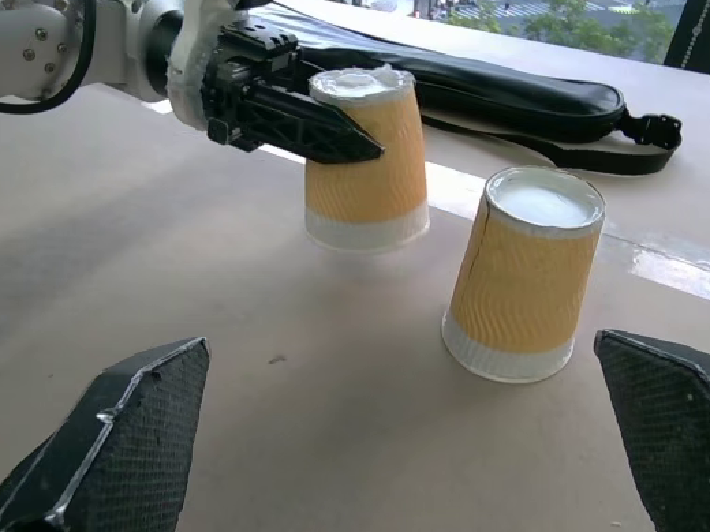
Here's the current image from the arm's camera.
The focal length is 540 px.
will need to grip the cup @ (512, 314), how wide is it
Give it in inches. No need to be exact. ~2 in
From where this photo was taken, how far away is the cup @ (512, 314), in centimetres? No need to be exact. ~25 cm
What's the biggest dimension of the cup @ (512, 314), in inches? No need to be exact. ~4 in
